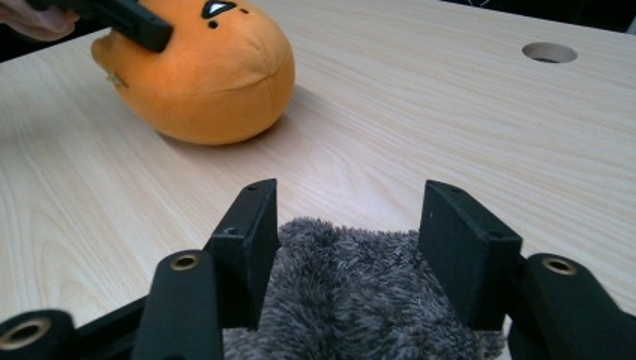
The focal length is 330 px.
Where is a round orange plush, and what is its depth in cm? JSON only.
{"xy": [209, 89], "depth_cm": 21.7}
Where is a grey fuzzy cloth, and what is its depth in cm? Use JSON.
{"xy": [356, 305], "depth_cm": 12.9}
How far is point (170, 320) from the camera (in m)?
0.053
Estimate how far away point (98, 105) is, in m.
0.344
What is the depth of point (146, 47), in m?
0.218
